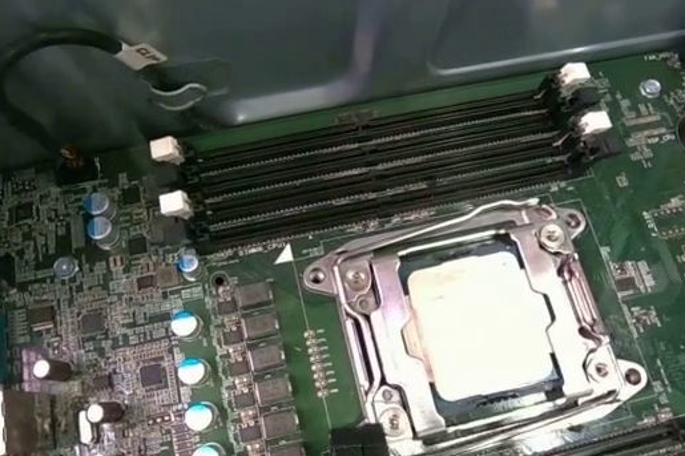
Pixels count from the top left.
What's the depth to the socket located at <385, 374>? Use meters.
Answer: Approx. 0.166 m
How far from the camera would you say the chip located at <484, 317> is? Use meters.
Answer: Approx. 0.170 m
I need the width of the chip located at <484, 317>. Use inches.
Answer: Approx. 1.8 in
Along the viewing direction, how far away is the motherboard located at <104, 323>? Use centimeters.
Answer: Approx. 17.2 cm
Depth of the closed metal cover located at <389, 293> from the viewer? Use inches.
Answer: Approx. 6.8 in
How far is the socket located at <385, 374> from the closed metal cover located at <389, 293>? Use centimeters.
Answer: Approx. 2.6 cm
